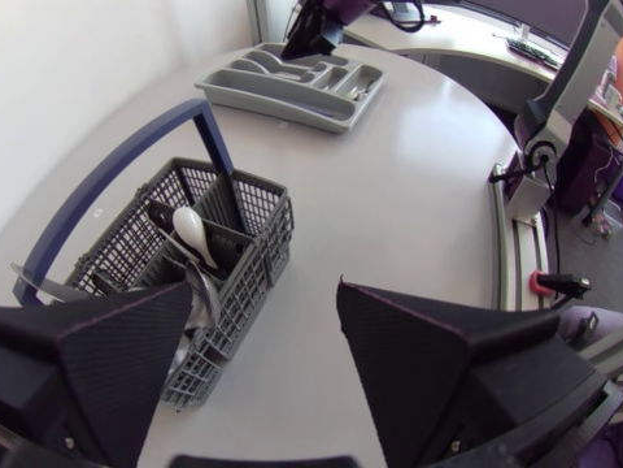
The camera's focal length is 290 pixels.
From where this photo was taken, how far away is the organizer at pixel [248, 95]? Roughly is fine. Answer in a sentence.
The organizer at pixel [248, 95] sits about 507 mm away.
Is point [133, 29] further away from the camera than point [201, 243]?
yes
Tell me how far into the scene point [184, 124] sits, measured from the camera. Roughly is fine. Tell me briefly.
Somewhere near 547 mm.
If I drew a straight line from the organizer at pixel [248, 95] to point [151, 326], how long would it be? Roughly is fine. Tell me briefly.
Straight line: 531 mm.
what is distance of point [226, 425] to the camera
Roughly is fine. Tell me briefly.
Roughly 247 mm.
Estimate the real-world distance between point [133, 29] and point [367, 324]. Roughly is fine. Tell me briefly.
Roughly 908 mm.
